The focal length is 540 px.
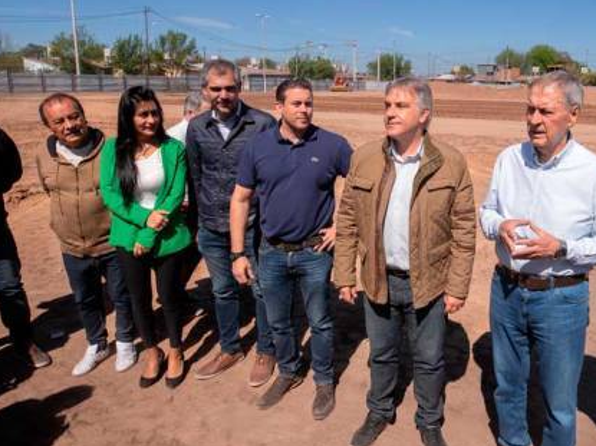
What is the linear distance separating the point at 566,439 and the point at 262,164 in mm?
2108

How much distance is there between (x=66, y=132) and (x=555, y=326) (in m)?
3.11

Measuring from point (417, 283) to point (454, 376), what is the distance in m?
1.52

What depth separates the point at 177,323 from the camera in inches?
152

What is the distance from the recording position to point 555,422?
244 cm

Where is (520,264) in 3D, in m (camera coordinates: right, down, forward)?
(0.98, 0.18, 2.32)

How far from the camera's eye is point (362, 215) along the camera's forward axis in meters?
2.74

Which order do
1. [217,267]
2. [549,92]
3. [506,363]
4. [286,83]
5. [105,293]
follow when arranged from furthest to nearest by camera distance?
1. [105,293]
2. [217,267]
3. [286,83]
4. [506,363]
5. [549,92]

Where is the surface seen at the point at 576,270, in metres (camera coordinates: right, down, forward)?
(1.20, 0.21, 2.26)

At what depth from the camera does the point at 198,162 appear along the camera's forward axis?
12.0 ft

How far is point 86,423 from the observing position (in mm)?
3482

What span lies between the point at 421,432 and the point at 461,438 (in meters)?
0.28

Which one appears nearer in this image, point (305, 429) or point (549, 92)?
point (549, 92)

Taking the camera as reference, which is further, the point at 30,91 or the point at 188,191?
the point at 30,91

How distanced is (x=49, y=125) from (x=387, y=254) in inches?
92.0

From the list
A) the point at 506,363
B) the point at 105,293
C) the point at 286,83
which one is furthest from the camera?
the point at 105,293

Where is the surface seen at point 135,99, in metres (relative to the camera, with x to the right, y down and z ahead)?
(-0.99, -0.76, 3.43)

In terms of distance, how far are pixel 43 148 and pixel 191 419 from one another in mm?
9499

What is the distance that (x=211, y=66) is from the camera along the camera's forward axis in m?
3.44

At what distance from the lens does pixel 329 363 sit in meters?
3.51

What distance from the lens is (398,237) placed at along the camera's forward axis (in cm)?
265

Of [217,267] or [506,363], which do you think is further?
[217,267]

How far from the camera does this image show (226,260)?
3.77 m
